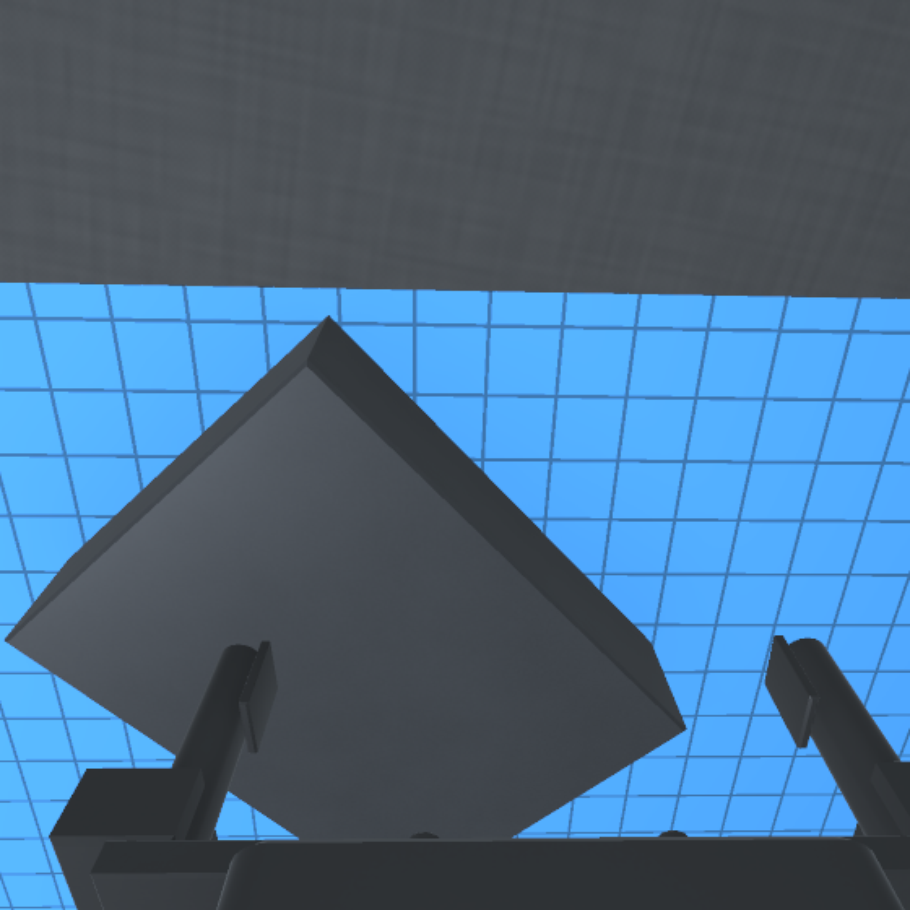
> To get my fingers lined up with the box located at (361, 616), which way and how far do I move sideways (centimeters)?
Left by 3.5 centimeters.
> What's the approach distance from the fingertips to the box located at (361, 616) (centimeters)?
Around 1.0 centimeters.
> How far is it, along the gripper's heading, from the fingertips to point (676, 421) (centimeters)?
Around 4.8 centimeters.
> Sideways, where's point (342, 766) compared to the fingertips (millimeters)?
Left by 42 millimeters.
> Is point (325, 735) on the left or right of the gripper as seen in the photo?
Left.
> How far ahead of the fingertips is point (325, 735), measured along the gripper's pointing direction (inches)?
Around 0.4 inches.
